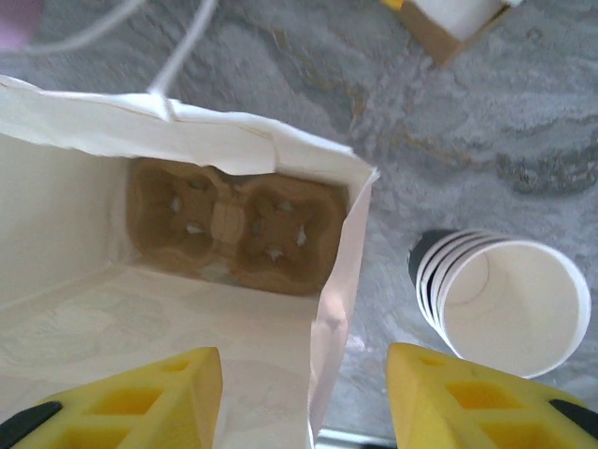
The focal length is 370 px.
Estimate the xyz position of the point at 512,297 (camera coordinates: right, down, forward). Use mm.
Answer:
(164, 56, 280)

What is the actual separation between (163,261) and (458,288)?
275 mm

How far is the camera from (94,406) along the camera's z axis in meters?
0.065

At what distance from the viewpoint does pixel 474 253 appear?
217mm

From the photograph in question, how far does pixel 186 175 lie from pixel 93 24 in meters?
0.195

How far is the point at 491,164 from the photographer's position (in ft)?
1.193

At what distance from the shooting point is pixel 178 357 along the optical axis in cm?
8.5

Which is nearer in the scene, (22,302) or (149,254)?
(22,302)

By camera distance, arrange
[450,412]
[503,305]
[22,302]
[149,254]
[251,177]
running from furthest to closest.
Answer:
[149,254], [251,177], [503,305], [22,302], [450,412]

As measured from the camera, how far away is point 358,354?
15.53 inches

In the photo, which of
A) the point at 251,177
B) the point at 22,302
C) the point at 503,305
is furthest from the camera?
the point at 251,177

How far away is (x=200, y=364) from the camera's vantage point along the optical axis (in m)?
0.079

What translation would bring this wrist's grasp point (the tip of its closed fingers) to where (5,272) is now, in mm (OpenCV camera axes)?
(-179, -7, 124)

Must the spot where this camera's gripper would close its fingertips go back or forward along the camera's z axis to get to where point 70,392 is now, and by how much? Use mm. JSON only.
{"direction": "back", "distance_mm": 25}

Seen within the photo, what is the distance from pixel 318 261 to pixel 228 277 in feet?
0.288

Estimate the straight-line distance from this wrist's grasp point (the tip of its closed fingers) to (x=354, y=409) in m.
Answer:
0.356

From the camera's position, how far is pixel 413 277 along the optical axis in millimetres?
334

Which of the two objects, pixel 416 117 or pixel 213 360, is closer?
pixel 213 360

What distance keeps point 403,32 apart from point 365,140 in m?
0.111

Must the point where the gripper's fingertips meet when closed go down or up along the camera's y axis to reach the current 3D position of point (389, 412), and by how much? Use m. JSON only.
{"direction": "down", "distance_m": 0.172}

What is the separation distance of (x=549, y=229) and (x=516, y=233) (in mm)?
33

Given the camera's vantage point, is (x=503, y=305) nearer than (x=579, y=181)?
Yes

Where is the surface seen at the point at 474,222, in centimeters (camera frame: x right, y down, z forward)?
(17.8, -0.3, 37.1)

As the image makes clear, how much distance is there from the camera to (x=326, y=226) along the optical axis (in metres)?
0.345

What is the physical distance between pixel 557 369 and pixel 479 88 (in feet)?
0.991

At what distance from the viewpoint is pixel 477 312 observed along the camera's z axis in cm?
30.4

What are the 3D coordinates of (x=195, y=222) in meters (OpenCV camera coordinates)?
(-0.111, -0.003, 0.387)
